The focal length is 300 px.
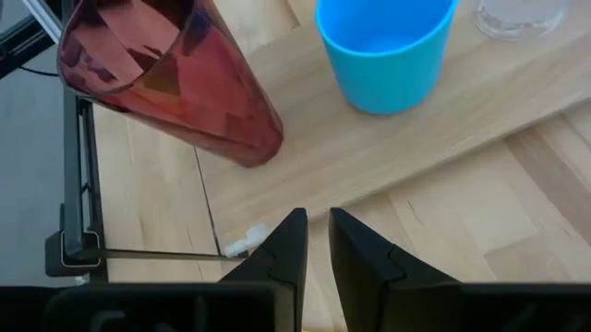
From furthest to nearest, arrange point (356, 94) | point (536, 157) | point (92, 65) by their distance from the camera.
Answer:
point (536, 157)
point (356, 94)
point (92, 65)

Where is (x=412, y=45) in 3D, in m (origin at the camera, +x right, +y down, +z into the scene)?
(0.069, -0.072, 0.175)

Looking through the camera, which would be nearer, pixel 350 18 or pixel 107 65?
pixel 107 65

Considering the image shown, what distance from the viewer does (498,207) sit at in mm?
252

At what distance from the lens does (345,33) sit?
24.4cm

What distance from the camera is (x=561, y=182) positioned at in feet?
0.799

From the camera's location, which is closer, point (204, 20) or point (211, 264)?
point (204, 20)

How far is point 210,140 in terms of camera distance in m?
0.218

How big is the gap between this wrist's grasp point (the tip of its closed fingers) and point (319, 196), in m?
0.150

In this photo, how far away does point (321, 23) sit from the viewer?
200mm

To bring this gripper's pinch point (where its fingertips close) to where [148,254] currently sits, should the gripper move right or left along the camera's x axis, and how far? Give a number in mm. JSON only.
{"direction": "left", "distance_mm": 104}

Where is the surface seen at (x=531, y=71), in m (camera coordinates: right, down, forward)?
(0.188, -0.078, 0.236)

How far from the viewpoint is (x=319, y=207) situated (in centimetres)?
25.5

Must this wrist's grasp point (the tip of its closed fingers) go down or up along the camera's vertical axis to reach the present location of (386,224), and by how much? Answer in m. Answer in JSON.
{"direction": "down", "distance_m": 0.033}

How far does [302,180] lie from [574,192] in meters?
0.221

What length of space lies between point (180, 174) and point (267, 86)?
15.6cm

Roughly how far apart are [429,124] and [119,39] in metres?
0.240

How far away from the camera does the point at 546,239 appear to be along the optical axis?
0.236 metres

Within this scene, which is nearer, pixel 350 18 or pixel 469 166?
pixel 350 18

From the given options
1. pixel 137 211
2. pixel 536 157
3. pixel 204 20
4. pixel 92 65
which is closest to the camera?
pixel 204 20

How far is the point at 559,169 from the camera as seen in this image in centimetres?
24.7

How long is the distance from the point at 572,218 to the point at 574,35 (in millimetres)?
144

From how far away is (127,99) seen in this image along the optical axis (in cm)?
15.6

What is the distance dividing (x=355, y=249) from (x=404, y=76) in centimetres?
16.1

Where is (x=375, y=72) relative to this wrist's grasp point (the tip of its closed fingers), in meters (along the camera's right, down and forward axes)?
(0.042, -0.082, 0.086)

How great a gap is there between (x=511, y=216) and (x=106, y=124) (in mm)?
508

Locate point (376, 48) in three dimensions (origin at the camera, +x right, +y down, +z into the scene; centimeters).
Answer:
(7.5, -11.1, 27.6)
